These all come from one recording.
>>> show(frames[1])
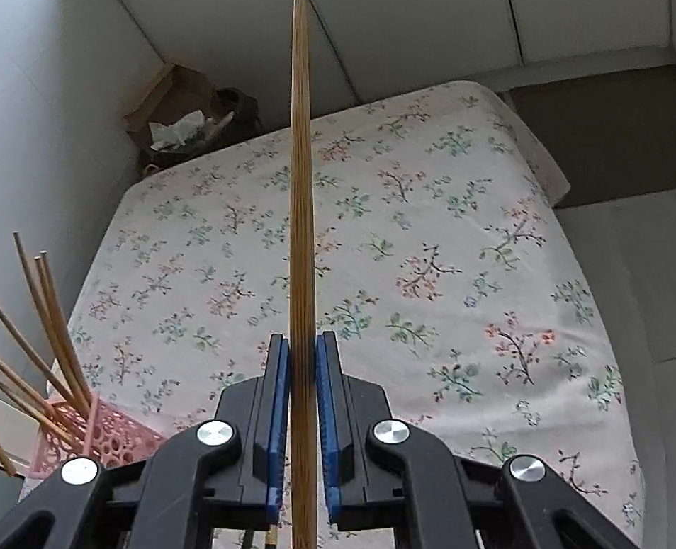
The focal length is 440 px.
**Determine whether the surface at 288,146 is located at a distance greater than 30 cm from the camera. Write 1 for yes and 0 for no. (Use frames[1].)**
1

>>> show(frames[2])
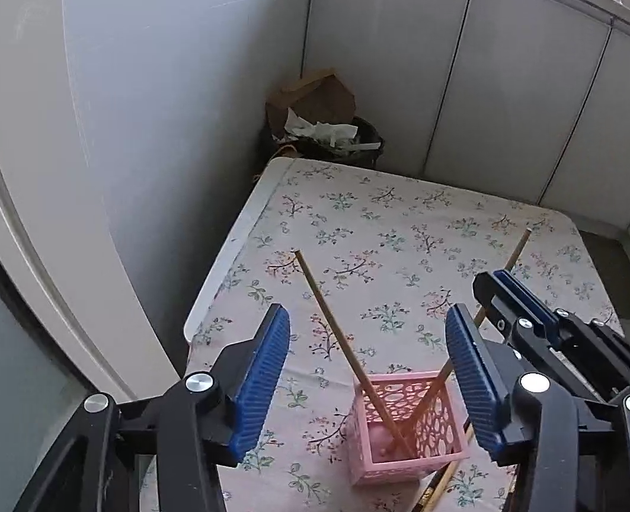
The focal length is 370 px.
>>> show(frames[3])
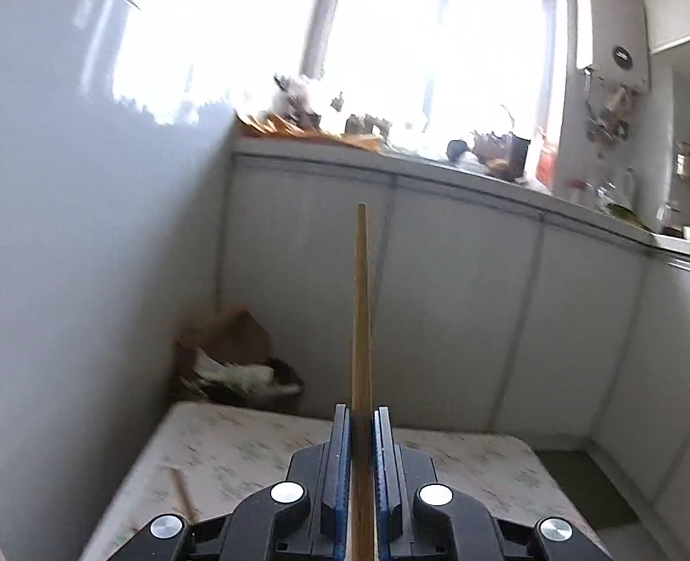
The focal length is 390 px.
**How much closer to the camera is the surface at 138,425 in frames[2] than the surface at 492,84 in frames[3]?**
139.0 cm.

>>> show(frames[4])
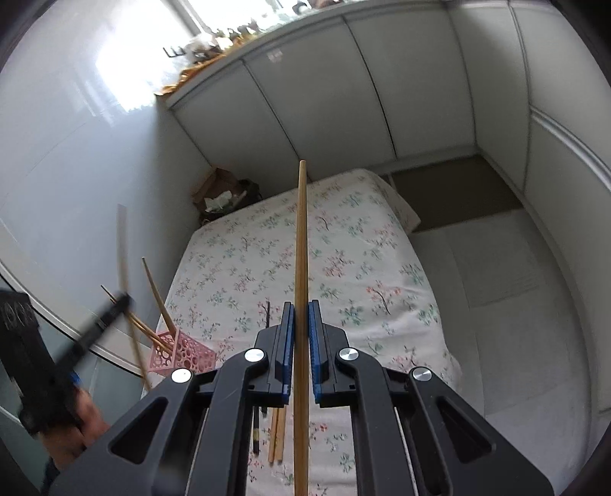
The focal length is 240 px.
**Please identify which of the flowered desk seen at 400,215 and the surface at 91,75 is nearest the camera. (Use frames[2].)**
The surface at 91,75.

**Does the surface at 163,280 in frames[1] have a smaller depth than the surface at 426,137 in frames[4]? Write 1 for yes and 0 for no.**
1

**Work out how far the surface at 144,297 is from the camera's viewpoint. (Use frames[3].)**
58.3 cm.

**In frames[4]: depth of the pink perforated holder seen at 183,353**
31.4 cm.

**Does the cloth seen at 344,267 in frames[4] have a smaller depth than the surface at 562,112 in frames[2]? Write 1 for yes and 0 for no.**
1

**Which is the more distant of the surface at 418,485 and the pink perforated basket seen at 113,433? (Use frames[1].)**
The pink perforated basket seen at 113,433.

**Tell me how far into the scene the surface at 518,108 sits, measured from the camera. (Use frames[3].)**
147.0 cm.

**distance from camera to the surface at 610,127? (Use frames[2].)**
74.3 cm.

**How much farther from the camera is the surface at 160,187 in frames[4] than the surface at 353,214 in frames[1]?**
29.0 cm.

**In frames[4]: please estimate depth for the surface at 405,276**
32.9 cm.

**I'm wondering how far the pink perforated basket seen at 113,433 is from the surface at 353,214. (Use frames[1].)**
30.4 cm.

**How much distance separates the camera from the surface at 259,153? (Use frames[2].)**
80.1 cm.

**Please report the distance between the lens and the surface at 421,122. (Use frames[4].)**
74.3 cm.

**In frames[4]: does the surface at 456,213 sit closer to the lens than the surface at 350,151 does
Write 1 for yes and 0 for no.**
1

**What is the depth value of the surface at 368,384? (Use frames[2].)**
25.3 cm.

